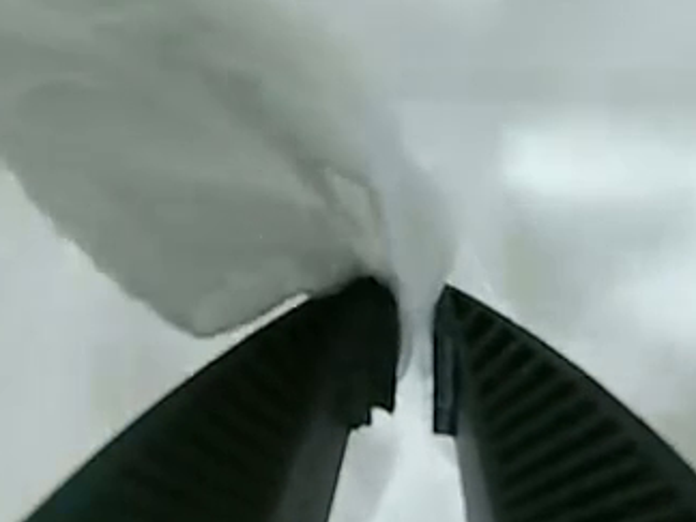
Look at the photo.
Judging from the image, how far is the spot at column 136, row 177 from the white shirt seen at column 241, row 192? Answer in cm. Answer in JSON. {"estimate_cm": 1.5}
Distance to the spot at column 61, row 312 exceeds distance to the white shirt seen at column 241, row 192 by how much? Answer in cm. Answer in JSON. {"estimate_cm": 2.2}
Say the depth of the spot at column 269, row 430. Answer in cm. Answer in JSON. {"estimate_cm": 10.5}
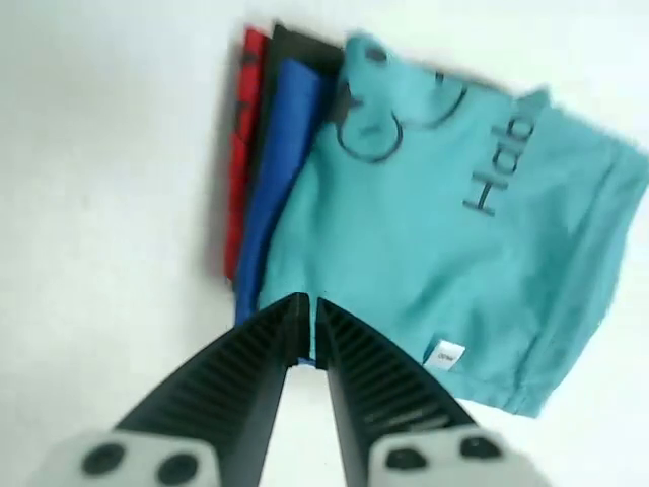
Judging from the image, how far is the teal shirt seen at column 446, row 233 from the spot at column 239, row 308? Answer in cm. Answer in JSON. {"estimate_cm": 10.4}
Distance to the spot at column 457, row 41 exceeds distance to the teal shirt seen at column 446, row 233 by how much? Answer in cm. Answer in JSON. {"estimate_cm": 6.4}
Say the depth of the spot at column 400, row 472. Answer in cm. Answer in JSON. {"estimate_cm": 7.1}
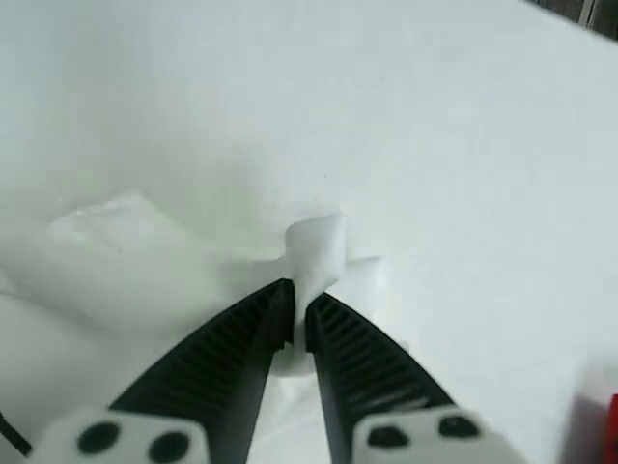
Judging from the image, how far is the spot at column 293, row 68 from the spot at column 559, row 139? Answer in cm. Answer in JSON. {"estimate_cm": 12.4}
Distance to the spot at column 293, row 68 exceeds distance to the spot at column 289, row 436 by how much? Answer in cm. Answer in JSON. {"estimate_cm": 3.3}
Say the depth of the spot at column 573, row 372. Answer in cm. Answer in JSON. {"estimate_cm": 17.5}
